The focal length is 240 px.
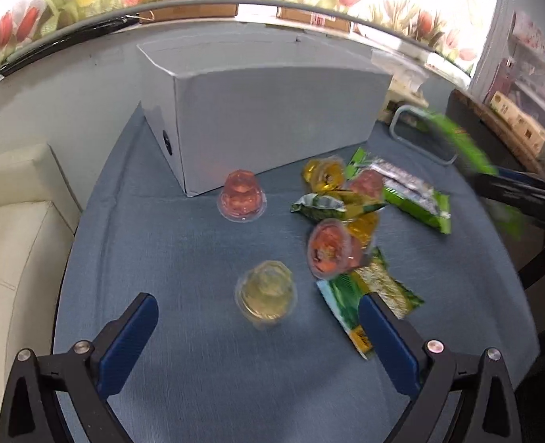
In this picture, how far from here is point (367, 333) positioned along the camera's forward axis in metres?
0.097

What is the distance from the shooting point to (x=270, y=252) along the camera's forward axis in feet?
0.661

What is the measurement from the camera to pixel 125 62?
15.08 inches

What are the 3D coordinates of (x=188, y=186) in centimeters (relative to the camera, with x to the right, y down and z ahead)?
(-7.7, -3.2, 21.4)

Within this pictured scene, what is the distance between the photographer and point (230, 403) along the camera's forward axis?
124 millimetres

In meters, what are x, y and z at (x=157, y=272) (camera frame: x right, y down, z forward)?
(-0.090, 0.040, 0.174)

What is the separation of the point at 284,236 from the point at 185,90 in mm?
144

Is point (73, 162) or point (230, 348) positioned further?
point (73, 162)

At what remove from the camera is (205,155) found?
0.651ft

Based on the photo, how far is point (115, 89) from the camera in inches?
16.74

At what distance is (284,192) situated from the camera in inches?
9.78

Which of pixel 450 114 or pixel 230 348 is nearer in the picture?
pixel 230 348

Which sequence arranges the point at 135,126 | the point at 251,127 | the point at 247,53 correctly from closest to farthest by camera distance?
the point at 251,127, the point at 135,126, the point at 247,53

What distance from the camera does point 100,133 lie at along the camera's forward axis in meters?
0.499

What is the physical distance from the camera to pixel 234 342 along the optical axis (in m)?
0.152

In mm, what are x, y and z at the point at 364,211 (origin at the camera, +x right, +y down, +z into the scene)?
(76, -8, 191)

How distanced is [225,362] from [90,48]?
2.086 ft

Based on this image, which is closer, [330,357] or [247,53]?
[330,357]

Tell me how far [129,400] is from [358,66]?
457 mm

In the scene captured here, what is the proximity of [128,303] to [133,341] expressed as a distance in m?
0.095

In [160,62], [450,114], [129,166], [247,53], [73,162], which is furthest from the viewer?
[450,114]

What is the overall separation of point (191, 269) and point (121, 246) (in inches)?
2.69

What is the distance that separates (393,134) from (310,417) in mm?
419
